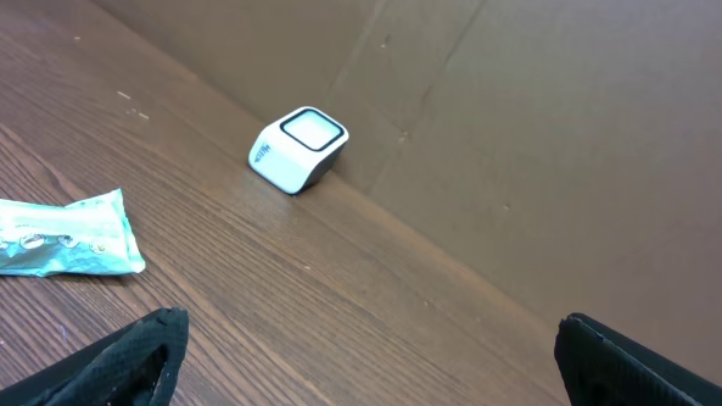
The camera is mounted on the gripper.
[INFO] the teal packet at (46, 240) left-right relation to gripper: Left
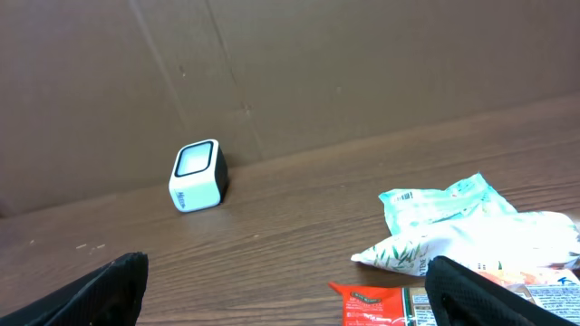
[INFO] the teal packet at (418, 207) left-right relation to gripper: Right
